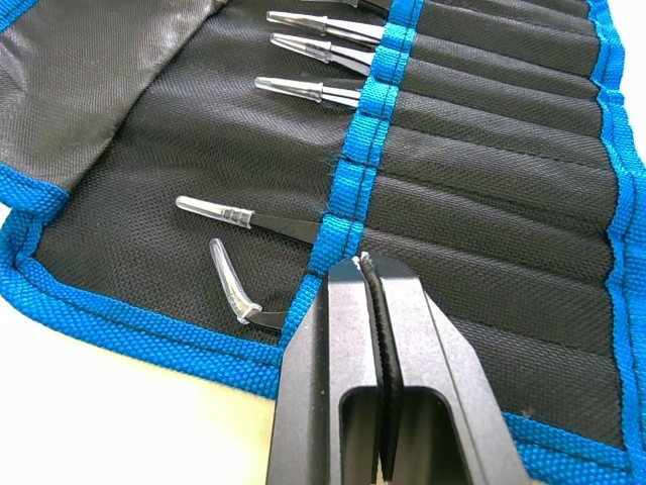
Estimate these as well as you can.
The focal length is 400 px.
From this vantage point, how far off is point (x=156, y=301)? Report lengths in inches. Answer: approximately 4.3 inches
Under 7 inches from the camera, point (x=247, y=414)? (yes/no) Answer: yes
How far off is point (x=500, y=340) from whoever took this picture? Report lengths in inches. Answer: approximately 4.1 inches
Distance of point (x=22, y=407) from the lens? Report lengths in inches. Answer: approximately 3.9 inches
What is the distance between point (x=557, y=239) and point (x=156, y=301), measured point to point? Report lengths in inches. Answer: approximately 4.6 inches
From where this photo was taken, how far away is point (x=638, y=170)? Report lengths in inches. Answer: approximately 5.1 inches
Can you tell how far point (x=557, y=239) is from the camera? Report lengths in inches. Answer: approximately 4.7 inches
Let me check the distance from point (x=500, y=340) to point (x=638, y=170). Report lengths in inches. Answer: approximately 3.2 inches
